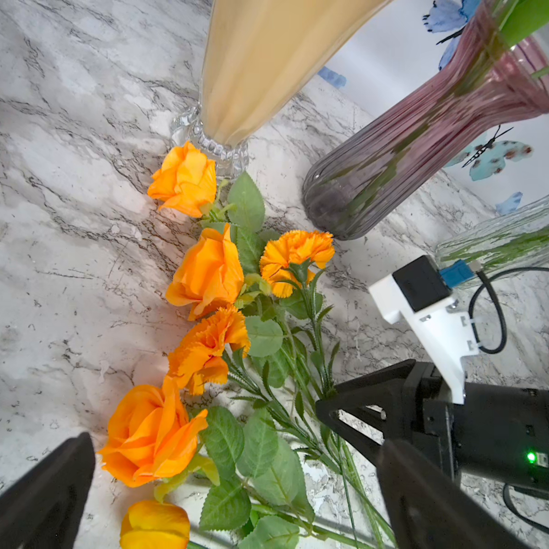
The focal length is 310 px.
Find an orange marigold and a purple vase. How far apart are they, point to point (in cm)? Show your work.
Orange marigold: at (299, 246), depth: about 26.0 cm
Purple vase: at (485, 92), depth: about 22.8 cm
Difference in the image plane: about 16.7 cm
Depth difference = 26.0 - 22.8 = 3.2 cm
Straight-line distance = sqrt(difference in the image plane^2 + depth difference^2) = sqrt(16.7^2 + 3.2^2) = 17.0 cm
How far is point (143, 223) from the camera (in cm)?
28.0
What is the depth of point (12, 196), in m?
0.238
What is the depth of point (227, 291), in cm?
24.2
